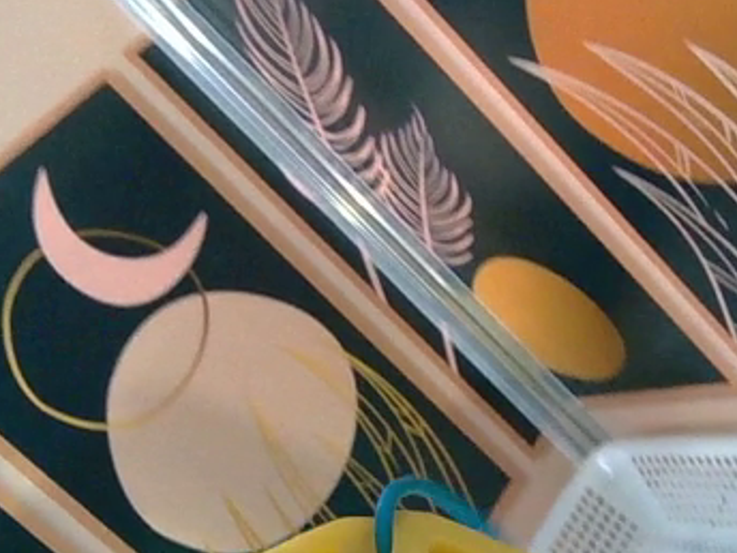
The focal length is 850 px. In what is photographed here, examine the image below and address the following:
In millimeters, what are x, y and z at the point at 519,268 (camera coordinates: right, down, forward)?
(151, -8, 849)

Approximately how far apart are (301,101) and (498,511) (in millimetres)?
492

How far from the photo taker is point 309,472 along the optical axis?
857 mm

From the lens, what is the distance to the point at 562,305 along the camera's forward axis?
33.36 inches

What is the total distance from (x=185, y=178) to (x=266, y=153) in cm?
9.3

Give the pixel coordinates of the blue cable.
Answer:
[386,530]

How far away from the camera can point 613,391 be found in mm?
910

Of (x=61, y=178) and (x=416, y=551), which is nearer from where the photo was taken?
(x=416, y=551)

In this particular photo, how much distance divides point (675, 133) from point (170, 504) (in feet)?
1.79

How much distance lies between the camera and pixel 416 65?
71.4cm

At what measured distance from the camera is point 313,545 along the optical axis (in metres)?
0.08

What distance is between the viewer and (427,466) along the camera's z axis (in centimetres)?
91.5

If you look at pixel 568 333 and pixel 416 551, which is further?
pixel 568 333

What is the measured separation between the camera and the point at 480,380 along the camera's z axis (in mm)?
962

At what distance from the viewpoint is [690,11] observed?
0.53m

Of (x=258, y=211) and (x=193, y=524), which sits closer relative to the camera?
(x=193, y=524)

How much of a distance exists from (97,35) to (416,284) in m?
0.42

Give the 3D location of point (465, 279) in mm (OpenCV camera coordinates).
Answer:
(106, 3, 923)
